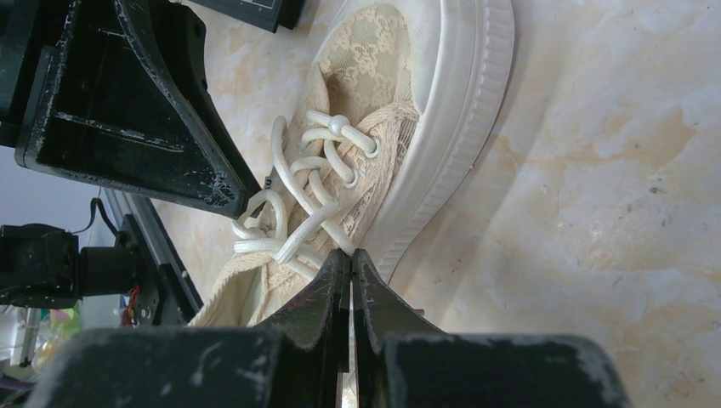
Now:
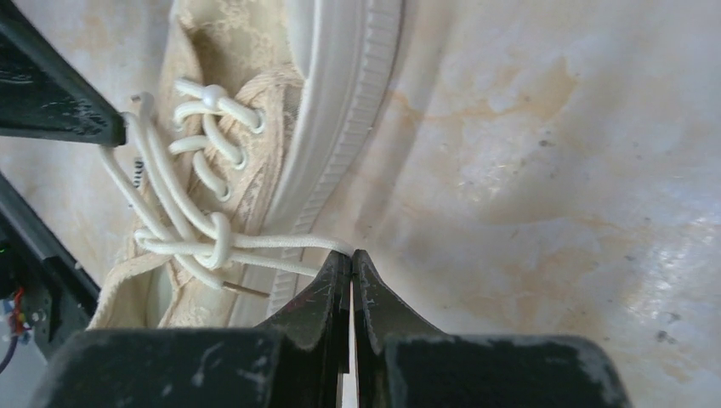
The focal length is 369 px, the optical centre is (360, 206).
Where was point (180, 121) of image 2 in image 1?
[305, 145]
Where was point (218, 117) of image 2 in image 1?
[338, 143]
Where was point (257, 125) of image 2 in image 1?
[372, 150]
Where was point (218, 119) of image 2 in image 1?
[337, 144]
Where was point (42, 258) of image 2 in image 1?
[158, 264]
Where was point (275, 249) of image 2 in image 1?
hidden
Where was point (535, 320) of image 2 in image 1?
[638, 380]
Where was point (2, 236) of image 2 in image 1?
[134, 241]
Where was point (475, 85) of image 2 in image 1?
[581, 131]
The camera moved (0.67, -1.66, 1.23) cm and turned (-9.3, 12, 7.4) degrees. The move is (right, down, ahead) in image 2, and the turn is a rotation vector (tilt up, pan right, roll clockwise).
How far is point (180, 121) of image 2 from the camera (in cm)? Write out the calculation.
In image 1: (305, 145)
Lens distortion: small
Without the rotation = (305, 145) rotated by (9.3, -12, -7.4) degrees = (206, 89)
Disparity in y = 89 - 121 = -32 px
Pixels from centre = 89 - 206 = -117 px
Depth = (focal length × move down - pixels from centre × move ahead) / disparity = (369 × (-1.66) - (-117) × 1.23) / (-32) = (-612.54 - (-143.91)) / (-32) = -468.63 / (-32) = 14.6 cm
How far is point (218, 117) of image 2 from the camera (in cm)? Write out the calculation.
In image 1: (338, 143)
Lens distortion: small
Without the rotation = (338, 143) rotated by (9.3, -12, -7.4) degrees = (243, 84)
Disparity in y = 84 - 117 = -33 px
Pixels from centre = 84 - 206 = -122 px
Depth = (focal length × move down - pixels from centre × move ahead) / disparity = (369 × (-1.66) - (-122) × 1.23) / (-33) = (-612.54 - (-150.06)) / (-33) = -462.48 / (-33) = 14.0 cm
